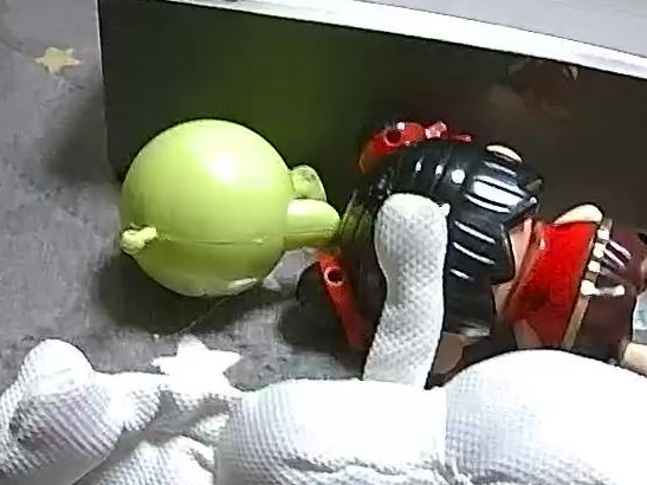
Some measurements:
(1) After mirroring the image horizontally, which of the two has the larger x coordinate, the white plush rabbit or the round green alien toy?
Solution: the round green alien toy
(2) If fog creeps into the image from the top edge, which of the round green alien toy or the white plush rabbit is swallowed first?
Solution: the round green alien toy
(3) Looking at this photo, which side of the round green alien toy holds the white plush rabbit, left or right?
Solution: right
